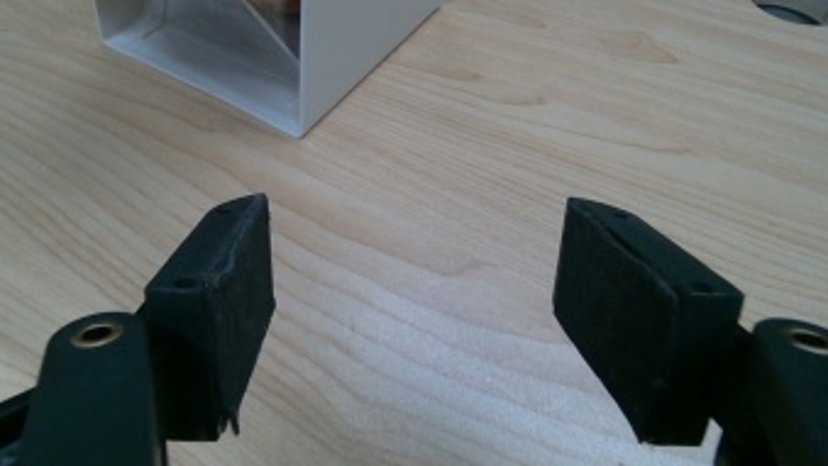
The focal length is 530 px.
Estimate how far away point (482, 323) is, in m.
0.179
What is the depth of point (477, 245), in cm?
19.9
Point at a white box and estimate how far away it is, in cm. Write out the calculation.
Location: (250, 54)
Endpoints: (101, 30), (411, 30)
Apparent size = 411 - 101 = 310 px
True size ~ 16.4 cm
Distance = focal length * true size / apparent size = 530 * 16.4 / 310 = 28.0 cm
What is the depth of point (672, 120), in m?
0.236
